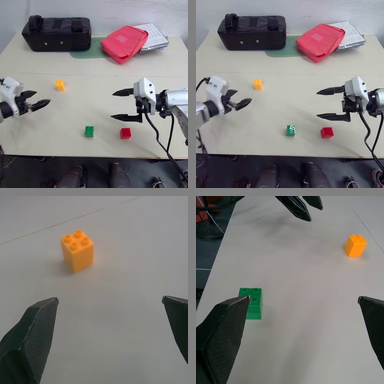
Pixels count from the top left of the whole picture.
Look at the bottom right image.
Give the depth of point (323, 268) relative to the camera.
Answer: 12 inches
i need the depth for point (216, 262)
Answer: 12 inches
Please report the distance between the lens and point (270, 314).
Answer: 9 inches
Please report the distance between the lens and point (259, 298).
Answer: 8 inches
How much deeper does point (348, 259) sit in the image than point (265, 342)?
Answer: 5 inches
